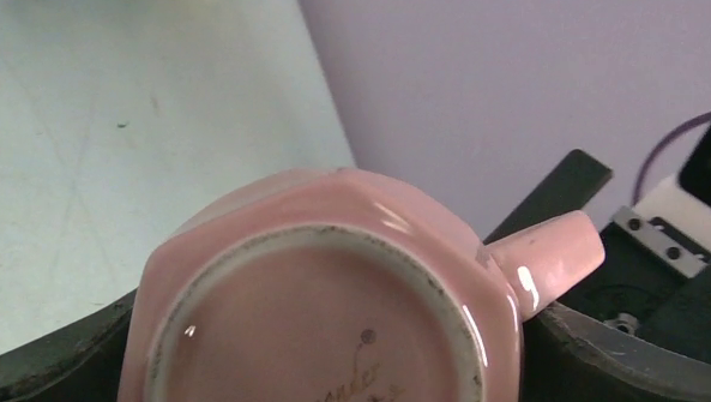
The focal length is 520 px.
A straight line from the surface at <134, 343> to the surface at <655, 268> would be 232 mm long.
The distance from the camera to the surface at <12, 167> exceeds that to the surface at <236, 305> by 298 mm.
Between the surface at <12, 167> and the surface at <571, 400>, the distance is 407 mm.
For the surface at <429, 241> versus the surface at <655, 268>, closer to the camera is the surface at <429, 241>.
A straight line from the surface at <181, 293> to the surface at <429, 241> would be 36 mm long.
